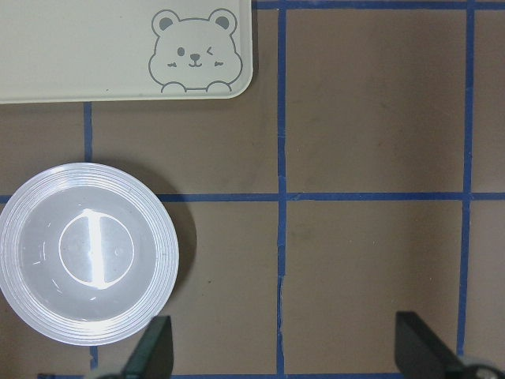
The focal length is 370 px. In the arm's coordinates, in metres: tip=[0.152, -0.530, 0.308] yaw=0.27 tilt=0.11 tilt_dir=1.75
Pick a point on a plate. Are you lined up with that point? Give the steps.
Plate: at (90, 249)
Where the gripper would land: (262, 234)
Error right in the picture ≈ -0.220 m
Error up in the picture ≈ -0.012 m
Picture right, in the arm's axes = (cos(yaw), sin(yaw)) = (cos(0.27), sin(0.27)) = (0.964, 0.267)
Picture up, in the arm's axes = (-sin(yaw), cos(yaw)) = (-0.267, 0.964)
Move = error right * picture right + error up * picture up = -0.220 * (0.964, 0.267) + (-0.012) * (-0.267, 0.964) = (-0.209, -0.070) m
Target = tip + move = (0.152, -0.530) + (-0.209, -0.070) = (-0.057, -0.600) m
Length of the move = sqrt((-0.209)^2 + (-0.070)^2) = 0.220 m
Lined up (within 0.02 m)? 0.220 >= 0.02, so no
